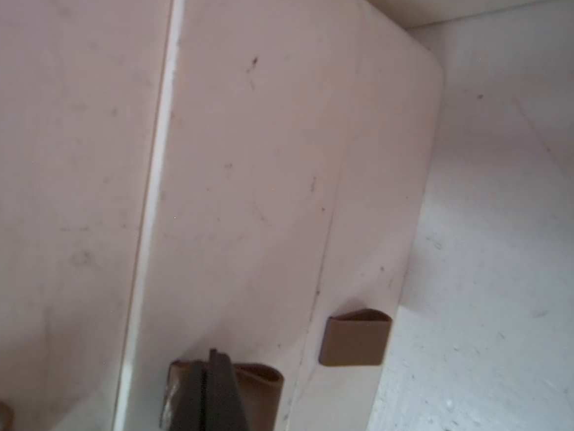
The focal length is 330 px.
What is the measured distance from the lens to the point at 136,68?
66mm

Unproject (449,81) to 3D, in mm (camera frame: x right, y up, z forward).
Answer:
(77, 63, 183)

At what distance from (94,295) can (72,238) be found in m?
0.015

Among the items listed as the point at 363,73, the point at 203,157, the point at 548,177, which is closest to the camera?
the point at 203,157

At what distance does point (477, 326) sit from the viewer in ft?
0.582

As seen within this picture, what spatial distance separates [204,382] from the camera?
0.276 ft

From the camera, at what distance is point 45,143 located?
55mm

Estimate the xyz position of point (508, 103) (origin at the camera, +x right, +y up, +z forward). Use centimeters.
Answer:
(9.3, 4.7, 17.0)

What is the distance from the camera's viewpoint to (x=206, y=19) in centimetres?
7.6

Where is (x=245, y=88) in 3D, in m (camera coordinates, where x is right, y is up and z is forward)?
(-0.012, 0.033, 0.090)

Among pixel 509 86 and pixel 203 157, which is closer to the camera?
pixel 203 157

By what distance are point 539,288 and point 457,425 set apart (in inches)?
2.71

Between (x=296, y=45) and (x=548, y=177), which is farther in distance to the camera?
(x=548, y=177)

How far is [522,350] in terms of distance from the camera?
16.8 cm

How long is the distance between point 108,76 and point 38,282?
0.144 ft

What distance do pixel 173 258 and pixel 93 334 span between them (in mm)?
26

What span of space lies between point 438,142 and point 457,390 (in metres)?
0.109

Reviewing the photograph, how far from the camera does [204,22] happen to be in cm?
7.6

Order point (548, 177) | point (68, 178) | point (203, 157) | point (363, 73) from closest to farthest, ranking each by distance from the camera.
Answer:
point (68, 178), point (203, 157), point (363, 73), point (548, 177)

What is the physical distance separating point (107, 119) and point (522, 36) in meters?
0.179

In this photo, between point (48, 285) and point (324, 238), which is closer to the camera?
point (48, 285)

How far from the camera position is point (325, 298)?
0.470 ft

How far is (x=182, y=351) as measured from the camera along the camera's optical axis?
0.095 m
